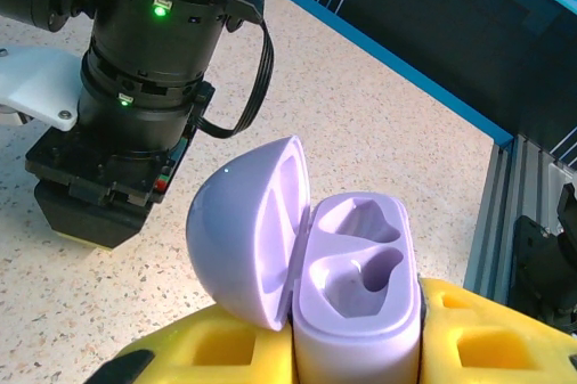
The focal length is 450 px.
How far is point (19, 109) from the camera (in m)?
0.228
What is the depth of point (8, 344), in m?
0.242
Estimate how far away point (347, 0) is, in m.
0.736
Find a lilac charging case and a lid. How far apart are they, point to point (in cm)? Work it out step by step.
Lilac charging case: at (336, 262), depth ≈ 7.7 cm
Lid: at (248, 211), depth ≈ 6.5 cm
Gap in the image plane ≈ 1.7 cm
Depth gap = 7.7 - 6.5 = 1.2 cm
Straight-line distance = √(gap in the image plane² + depth gap²) = √(1.7² + 1.2²) = 2.1 cm
